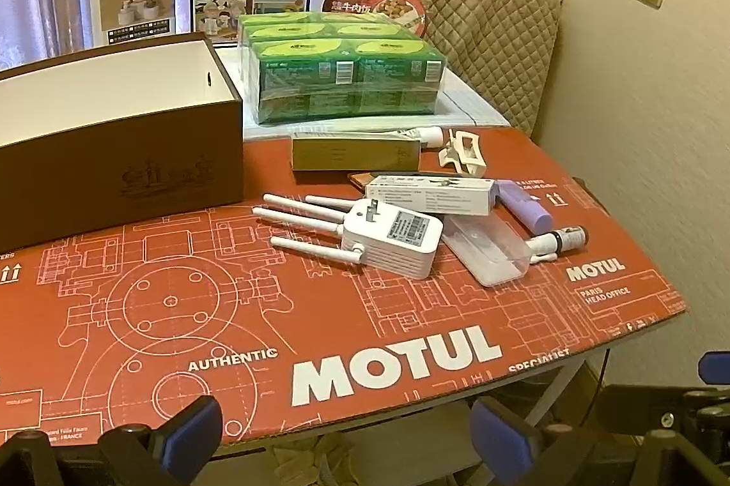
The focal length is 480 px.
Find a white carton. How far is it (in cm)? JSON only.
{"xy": [432, 195], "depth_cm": 45.5}
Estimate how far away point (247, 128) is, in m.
0.60
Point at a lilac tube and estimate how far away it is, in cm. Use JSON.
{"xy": [528, 208], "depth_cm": 49.6}
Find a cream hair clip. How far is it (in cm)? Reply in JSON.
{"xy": [464, 154], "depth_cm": 56.2}
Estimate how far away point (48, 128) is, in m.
0.54
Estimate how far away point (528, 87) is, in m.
1.10
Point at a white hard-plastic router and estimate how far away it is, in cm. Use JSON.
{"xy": [394, 237], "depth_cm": 42.1}
